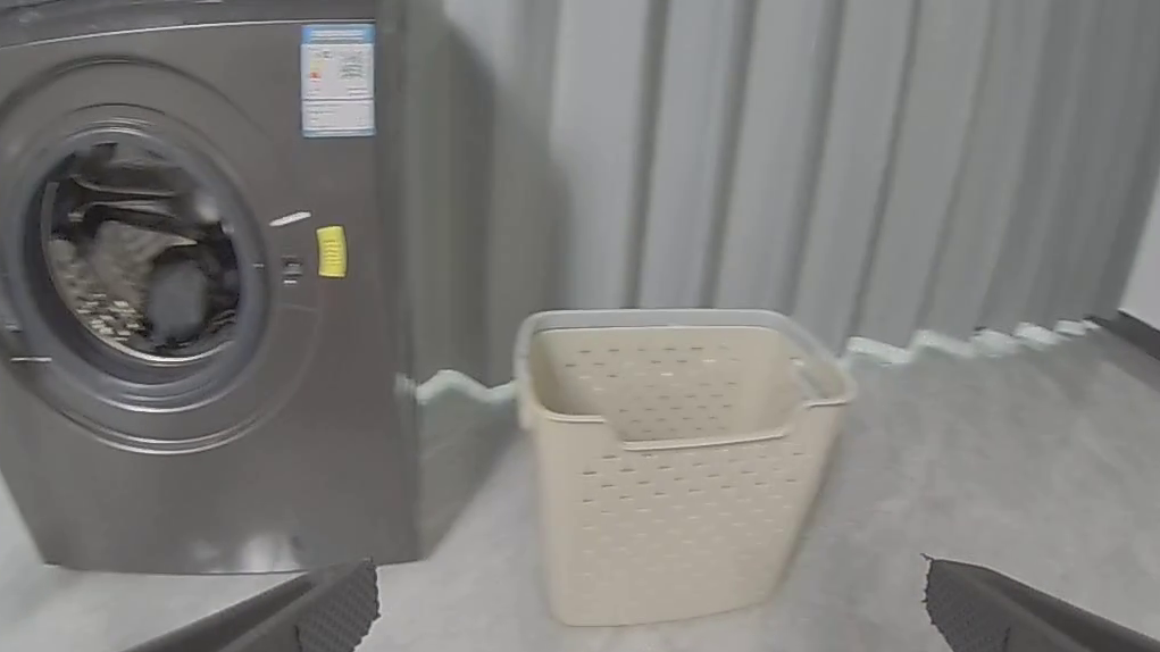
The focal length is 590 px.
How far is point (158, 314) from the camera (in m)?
0.653
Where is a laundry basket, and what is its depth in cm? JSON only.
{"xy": [678, 419], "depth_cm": 88.6}
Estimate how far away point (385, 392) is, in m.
0.659
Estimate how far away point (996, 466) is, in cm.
108.2
